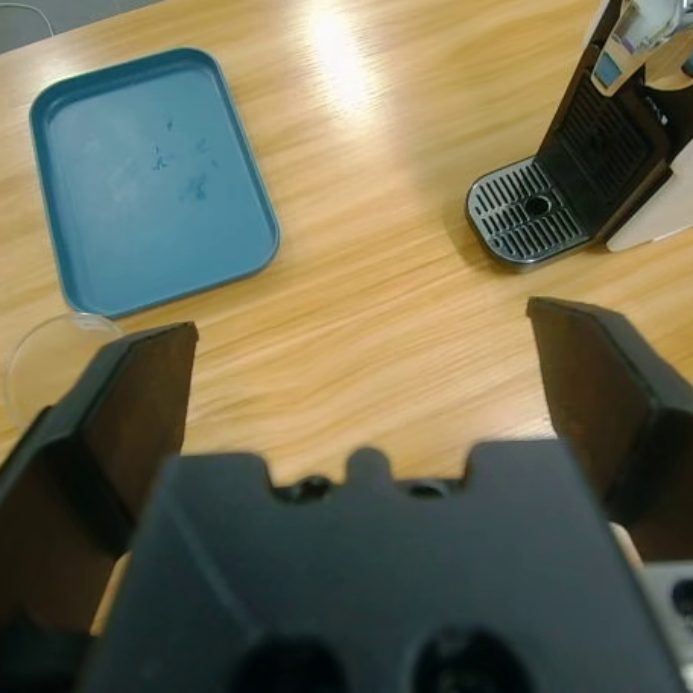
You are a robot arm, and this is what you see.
1. Is the blue tray at <160, 213> narrow enough to fit in the gripper, which opens to 100 millimetres? Write 1 for yes and 0 for no.
0
2. To be centred horizontally in the shot, must the blue tray at <160, 213> move to the right or to the left?
Right.
